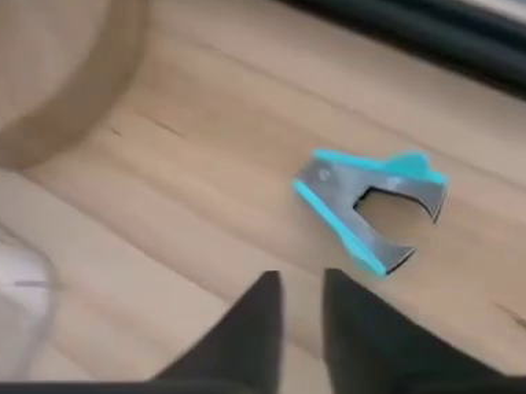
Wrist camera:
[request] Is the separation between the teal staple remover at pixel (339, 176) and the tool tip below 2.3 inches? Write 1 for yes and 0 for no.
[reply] 0
